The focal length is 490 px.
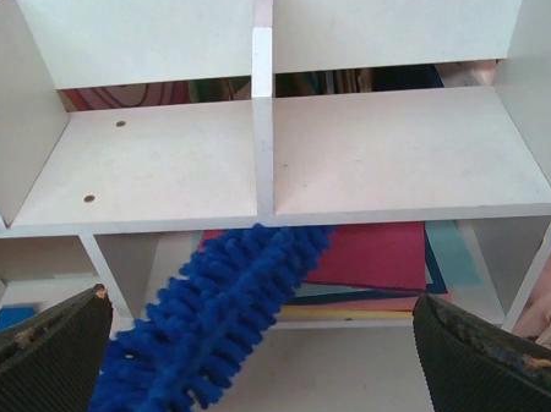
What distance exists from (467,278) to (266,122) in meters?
0.253

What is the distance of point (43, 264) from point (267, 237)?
424 mm

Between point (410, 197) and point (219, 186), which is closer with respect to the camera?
point (410, 197)

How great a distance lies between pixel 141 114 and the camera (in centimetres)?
42.6

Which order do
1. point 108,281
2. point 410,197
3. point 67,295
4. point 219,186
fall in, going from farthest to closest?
point 67,295 → point 108,281 → point 219,186 → point 410,197

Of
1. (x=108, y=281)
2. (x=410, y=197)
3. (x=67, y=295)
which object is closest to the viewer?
(x=410, y=197)

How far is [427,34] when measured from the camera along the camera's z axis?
377 millimetres

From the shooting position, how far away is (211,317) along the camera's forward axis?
0.287 meters

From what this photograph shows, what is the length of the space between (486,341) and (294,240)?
23.7 centimetres

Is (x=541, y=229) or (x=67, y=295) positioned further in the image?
(x=67, y=295)

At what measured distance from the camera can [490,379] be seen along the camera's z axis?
9.8 cm

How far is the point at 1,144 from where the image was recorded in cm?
33.1

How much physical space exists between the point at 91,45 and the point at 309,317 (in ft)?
0.917

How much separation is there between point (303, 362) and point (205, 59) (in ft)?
1.047

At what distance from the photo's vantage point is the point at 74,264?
2.040 feet

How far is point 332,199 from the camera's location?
0.327 meters

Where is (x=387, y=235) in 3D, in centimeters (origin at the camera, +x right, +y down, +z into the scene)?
(10.4, 2.8, 45.3)

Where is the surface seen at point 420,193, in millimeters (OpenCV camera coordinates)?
(97, -8, 326)

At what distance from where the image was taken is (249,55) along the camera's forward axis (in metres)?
0.390

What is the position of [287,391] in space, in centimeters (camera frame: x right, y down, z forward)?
(1.2, 19.2, 48.6)

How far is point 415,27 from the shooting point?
1.224ft

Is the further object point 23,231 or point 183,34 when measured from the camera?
point 183,34

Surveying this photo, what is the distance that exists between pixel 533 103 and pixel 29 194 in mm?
367
